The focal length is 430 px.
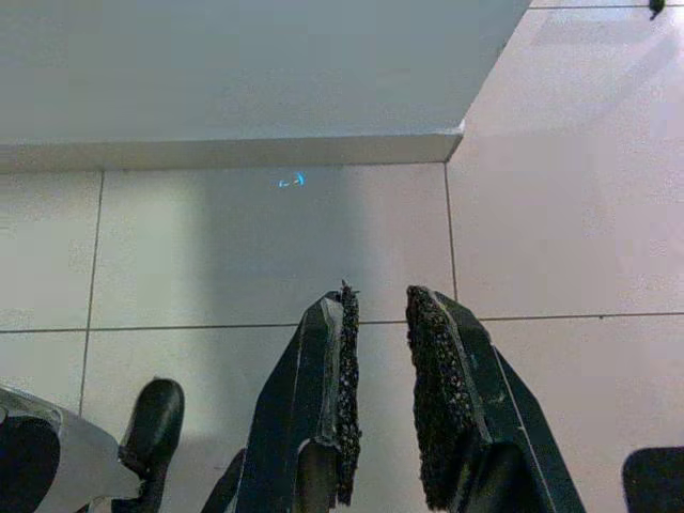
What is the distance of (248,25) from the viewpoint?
44.5cm

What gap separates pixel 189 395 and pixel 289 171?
383 millimetres

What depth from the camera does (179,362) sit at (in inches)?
25.69

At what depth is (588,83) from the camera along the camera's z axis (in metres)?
0.775

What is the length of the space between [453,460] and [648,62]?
0.975 meters

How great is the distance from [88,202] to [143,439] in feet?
1.259

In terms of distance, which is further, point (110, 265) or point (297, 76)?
point (110, 265)

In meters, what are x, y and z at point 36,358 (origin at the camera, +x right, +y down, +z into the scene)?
(-0.461, 0.163, 0.647)

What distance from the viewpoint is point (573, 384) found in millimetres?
656

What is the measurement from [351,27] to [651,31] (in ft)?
2.265

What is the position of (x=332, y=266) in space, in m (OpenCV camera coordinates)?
(-0.016, 0.026, 0.688)

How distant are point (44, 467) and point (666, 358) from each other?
2.628 ft

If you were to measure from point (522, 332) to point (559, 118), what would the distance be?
1.258ft

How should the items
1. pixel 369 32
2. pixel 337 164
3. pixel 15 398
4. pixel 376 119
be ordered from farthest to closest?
pixel 337 164, pixel 376 119, pixel 369 32, pixel 15 398

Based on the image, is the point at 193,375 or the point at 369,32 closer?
the point at 369,32

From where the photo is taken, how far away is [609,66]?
30.94 inches

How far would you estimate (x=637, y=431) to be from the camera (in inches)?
25.24

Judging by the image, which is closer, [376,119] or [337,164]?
[376,119]

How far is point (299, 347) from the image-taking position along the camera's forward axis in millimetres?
84

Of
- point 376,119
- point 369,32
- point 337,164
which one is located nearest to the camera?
point 369,32

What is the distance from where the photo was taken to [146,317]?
666 millimetres

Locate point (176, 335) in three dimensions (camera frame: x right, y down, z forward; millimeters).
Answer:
(-255, 130, 661)

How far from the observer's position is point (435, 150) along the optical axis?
0.695 m
